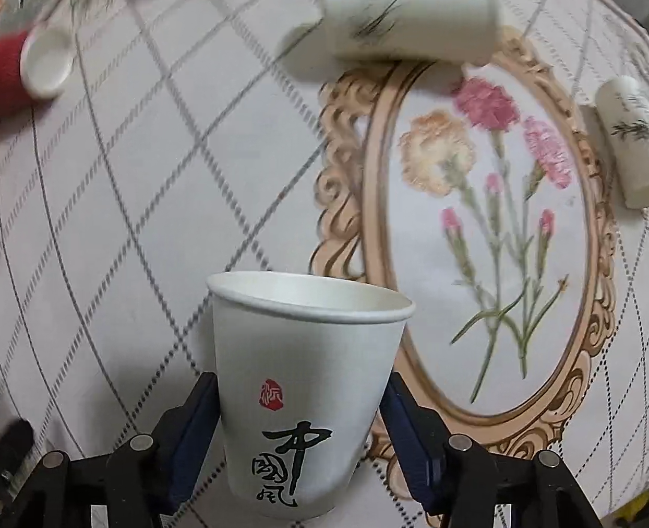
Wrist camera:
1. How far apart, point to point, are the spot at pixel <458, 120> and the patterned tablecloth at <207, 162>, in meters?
0.146
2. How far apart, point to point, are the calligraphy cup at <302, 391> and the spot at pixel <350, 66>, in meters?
0.178
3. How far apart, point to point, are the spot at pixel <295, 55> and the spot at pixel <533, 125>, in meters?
0.160
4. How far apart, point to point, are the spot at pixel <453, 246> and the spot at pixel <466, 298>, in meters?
0.028
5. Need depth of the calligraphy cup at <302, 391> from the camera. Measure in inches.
3.1
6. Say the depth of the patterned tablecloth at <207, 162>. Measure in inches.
6.3
